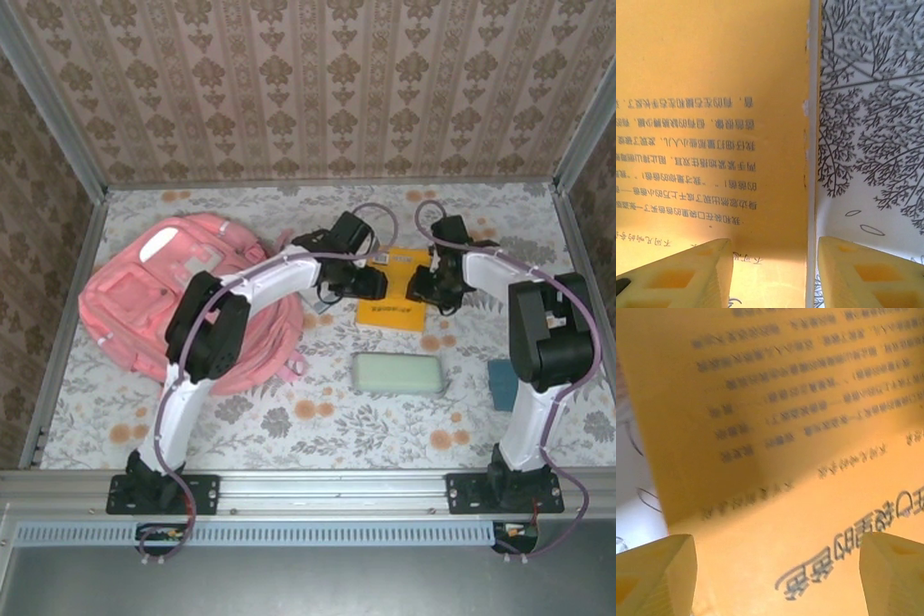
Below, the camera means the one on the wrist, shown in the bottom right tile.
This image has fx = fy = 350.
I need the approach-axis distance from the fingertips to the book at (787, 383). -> 4.1 centimeters.
